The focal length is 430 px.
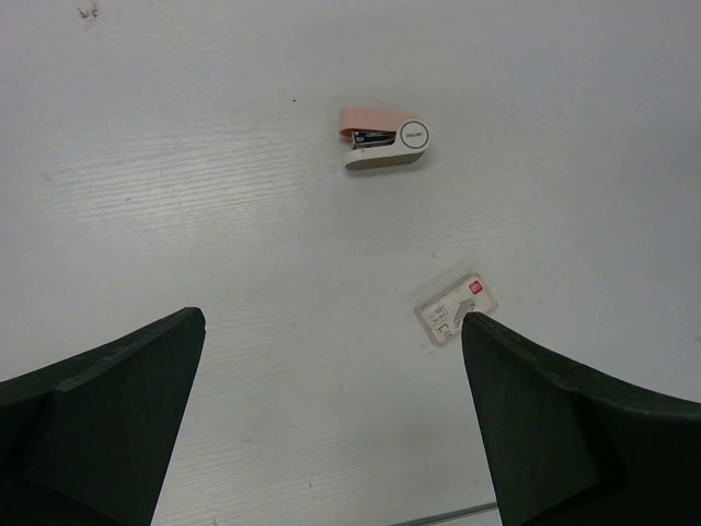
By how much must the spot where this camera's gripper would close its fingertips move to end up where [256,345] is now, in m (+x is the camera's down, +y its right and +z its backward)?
(0.039, -0.060, -0.163)

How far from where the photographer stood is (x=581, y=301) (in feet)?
1.11

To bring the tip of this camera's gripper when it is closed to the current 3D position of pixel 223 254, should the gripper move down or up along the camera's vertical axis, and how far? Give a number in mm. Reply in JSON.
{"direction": "up", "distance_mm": 28}

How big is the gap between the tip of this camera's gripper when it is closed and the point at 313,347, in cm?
17.3

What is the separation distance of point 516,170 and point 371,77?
13.6 cm

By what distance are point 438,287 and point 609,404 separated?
26.1 cm

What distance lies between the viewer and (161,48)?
31.8 centimetres

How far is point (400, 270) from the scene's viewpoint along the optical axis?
326 mm

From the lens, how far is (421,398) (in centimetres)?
32.2

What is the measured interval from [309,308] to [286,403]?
0.234 feet

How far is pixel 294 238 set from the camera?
1.049 feet

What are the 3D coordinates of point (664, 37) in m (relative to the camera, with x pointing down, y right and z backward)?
(-0.198, 0.271, -0.362)

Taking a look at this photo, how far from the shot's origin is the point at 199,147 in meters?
0.32

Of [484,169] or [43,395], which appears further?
[484,169]

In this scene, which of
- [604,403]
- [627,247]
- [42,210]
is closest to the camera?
[604,403]

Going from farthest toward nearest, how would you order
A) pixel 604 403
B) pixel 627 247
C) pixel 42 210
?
1. pixel 627 247
2. pixel 42 210
3. pixel 604 403

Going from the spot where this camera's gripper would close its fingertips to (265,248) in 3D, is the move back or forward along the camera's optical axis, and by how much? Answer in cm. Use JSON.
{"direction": "forward", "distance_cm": 16.8}

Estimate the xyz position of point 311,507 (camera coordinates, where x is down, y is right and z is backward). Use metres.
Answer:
(0.174, -0.025, -0.309)

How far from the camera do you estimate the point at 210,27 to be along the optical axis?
0.32m

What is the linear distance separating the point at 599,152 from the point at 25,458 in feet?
1.32

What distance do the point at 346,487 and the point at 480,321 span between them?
9.23 inches

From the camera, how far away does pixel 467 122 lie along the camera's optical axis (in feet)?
1.11

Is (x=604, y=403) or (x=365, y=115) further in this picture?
(x=365, y=115)

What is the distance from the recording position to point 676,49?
0.36 meters

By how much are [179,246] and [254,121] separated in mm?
109

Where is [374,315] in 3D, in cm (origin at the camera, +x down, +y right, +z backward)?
(3.4, 2.1, -32.2)

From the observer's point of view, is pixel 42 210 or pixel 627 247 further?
pixel 627 247
